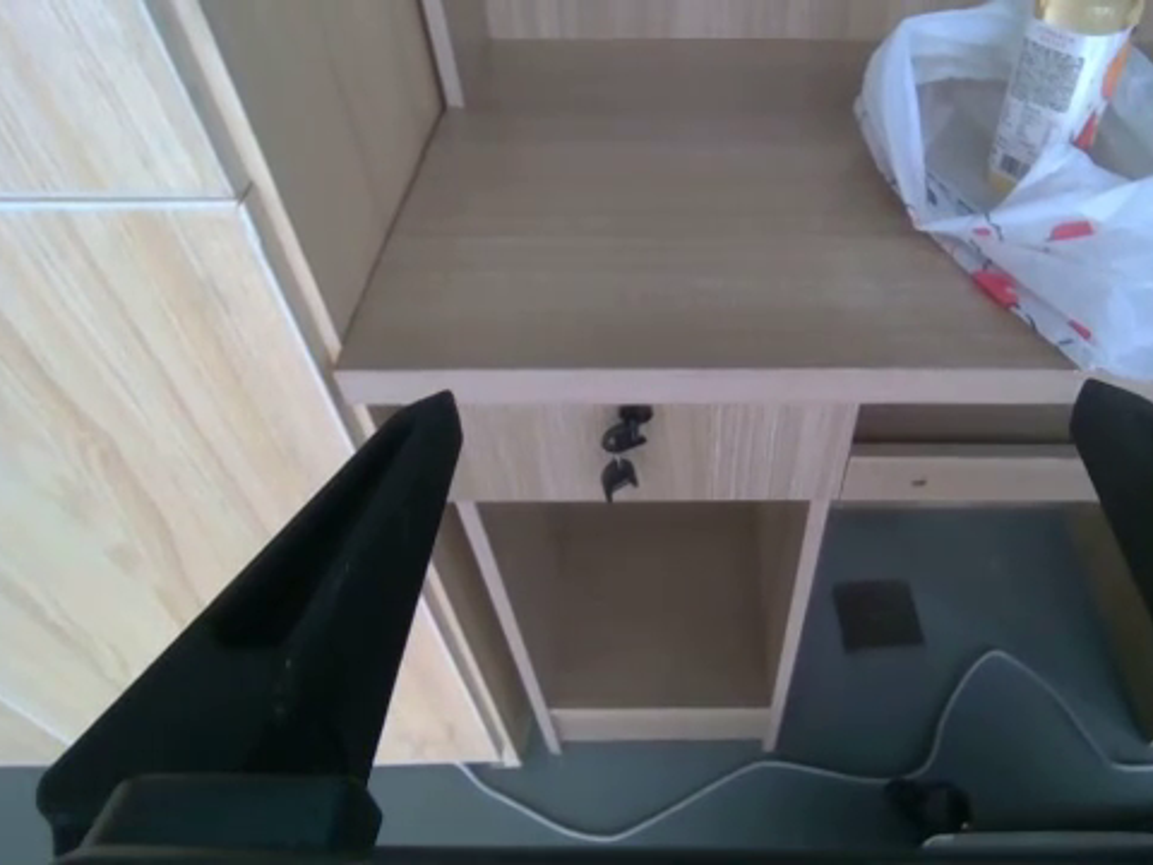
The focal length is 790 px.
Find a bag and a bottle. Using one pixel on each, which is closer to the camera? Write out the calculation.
Bag: pixel (1108, 253), depth ≈ 44.1 cm
Bottle: pixel (1070, 63), depth ≈ 51.4 cm
Comparison: 44.1 < 51.4
Closer: bag
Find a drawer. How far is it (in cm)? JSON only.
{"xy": [724, 452], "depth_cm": 54.5}
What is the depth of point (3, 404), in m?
0.494
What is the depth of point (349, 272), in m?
0.491
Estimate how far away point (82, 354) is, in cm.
46.1
